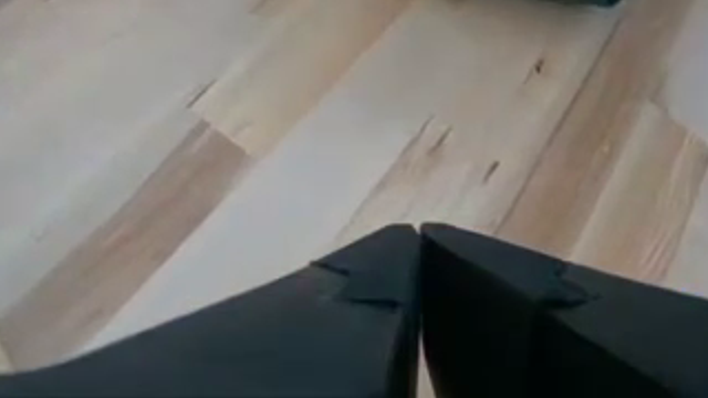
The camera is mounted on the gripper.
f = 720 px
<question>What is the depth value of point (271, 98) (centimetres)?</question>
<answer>31.3 cm or so.</answer>
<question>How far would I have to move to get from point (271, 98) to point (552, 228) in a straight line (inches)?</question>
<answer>Somewhere around 5.5 in.</answer>
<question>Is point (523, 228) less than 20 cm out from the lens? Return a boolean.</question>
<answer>False</answer>
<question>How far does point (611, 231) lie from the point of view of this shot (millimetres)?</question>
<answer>335 mm or so.</answer>
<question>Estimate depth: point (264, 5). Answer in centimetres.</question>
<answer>Depth: 33.6 cm.</answer>
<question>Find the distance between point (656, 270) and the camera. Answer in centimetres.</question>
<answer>Roughly 33.2 cm from the viewpoint.</answer>
